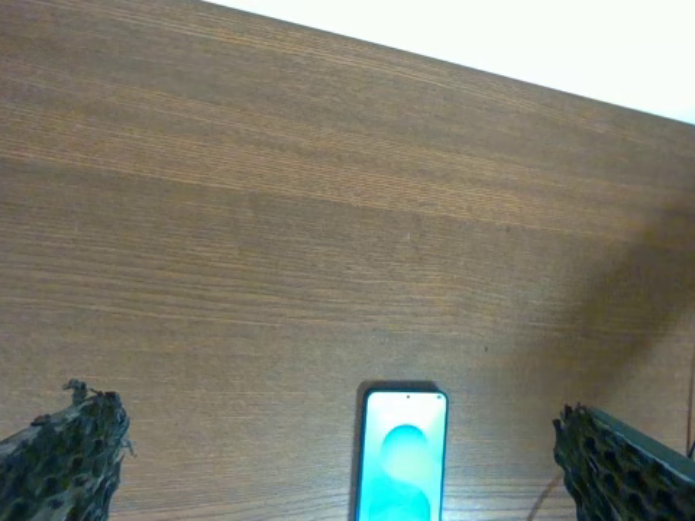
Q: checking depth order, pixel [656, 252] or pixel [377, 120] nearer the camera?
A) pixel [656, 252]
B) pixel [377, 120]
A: B) pixel [377, 120]
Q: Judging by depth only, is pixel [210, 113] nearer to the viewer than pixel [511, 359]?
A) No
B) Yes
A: B) Yes
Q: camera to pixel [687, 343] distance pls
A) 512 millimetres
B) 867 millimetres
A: A) 512 millimetres
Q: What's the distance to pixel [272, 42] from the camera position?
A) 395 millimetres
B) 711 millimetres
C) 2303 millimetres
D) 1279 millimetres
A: A) 395 millimetres
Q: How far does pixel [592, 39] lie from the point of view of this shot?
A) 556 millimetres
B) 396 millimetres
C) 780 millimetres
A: B) 396 millimetres
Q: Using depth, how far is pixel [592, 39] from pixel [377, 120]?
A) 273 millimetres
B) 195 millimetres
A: B) 195 millimetres
